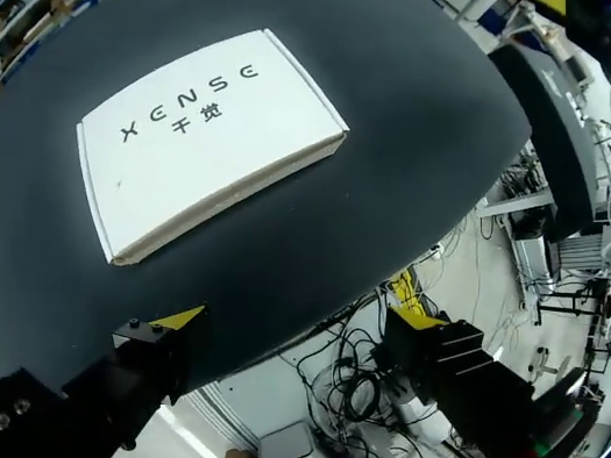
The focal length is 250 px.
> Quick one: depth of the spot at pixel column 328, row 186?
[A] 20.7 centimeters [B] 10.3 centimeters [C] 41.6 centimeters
A
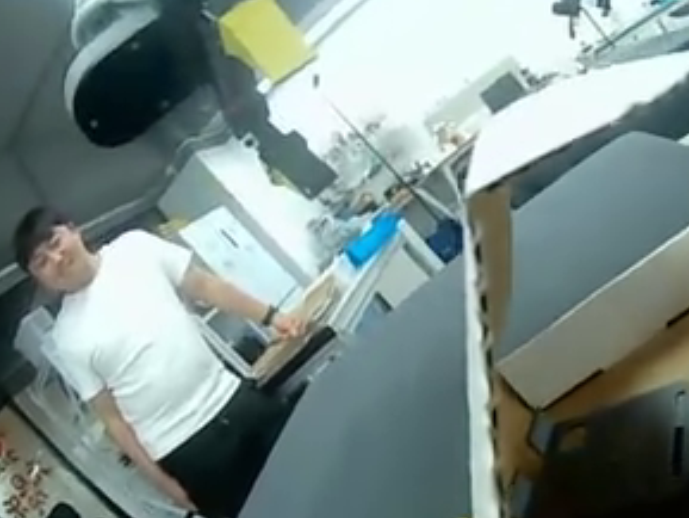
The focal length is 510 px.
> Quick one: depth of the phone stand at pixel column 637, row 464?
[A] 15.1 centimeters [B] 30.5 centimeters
A
